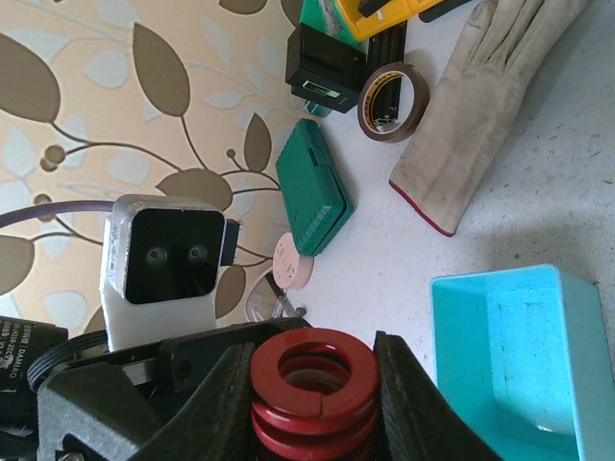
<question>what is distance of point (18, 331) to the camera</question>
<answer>Around 21 cm</answer>
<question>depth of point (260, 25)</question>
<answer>Around 68 cm</answer>
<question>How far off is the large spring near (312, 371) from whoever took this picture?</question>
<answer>Around 9 cm</answer>
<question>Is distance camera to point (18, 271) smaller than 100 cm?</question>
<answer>Yep</answer>
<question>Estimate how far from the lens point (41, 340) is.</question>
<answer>Around 21 cm</answer>
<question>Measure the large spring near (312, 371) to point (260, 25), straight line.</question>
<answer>Around 73 cm</answer>
